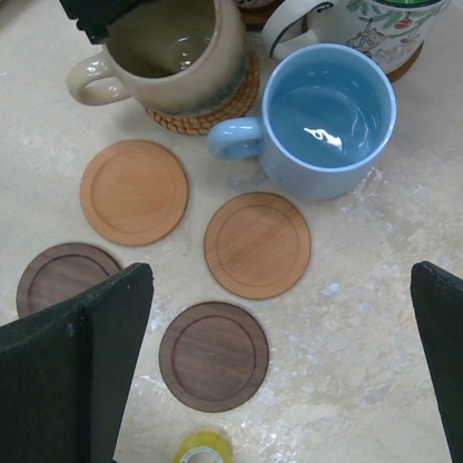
Q1. distance left right from fingers to the blue mug at pixel (x=323, y=129)?
(A) 3.5 cm left (B) 3.5 cm right
A1. B

Q2. The gripper tips — how far from the green mug at pixel (x=372, y=1)?
(A) 10.9 cm (B) 20.4 cm
A2. B

Q3. How far is the small yellow tape roll at pixel (x=204, y=456) from where the fingertips are?
(A) 43.5 cm (B) 27.3 cm
A3. B

Q4. What side-to-side motion aligns the claw with the woven coaster at pixel (x=194, y=126)?
(A) 7.6 cm left (B) 7.6 cm right
A4. A

Q5. Distance, please: fingertips to the tan mug at pixel (x=174, y=53).
(A) 44.2 cm (B) 28.2 cm
A5. B

Q6. Give me the range from the camera to the woven coaster at pixel (x=194, y=126).
(A) 9.5 cm (B) 18.9 cm (C) 37.6 cm
A6. C

